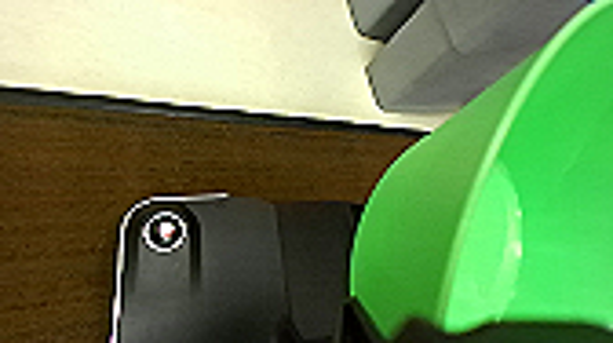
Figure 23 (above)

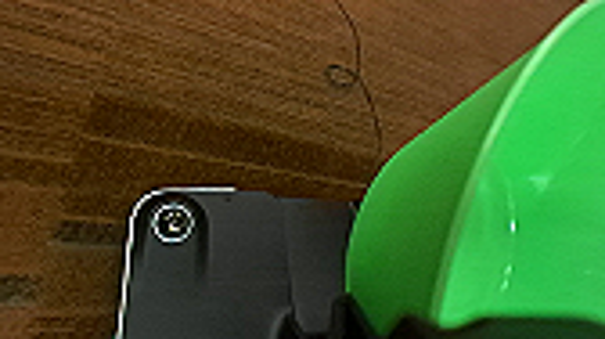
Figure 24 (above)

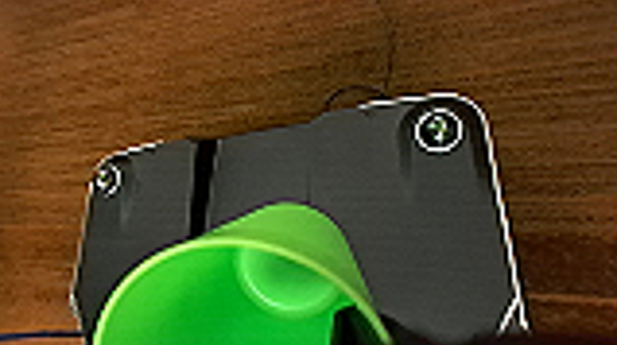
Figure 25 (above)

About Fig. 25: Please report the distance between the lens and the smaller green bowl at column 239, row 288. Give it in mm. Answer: 179 millimetres
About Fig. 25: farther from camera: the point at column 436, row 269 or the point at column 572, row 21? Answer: The point at column 572, row 21
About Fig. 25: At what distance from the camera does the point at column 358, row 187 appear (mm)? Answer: 470 millimetres
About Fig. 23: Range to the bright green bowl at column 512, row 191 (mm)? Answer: 178 millimetres
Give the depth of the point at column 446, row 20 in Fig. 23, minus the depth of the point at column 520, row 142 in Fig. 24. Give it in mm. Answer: 696 millimetres
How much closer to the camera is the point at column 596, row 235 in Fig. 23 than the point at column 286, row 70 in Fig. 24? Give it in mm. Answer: 842 millimetres
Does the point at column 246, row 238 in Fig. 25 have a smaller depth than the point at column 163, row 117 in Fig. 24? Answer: Yes
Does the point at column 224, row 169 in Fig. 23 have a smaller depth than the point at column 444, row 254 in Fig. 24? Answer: No
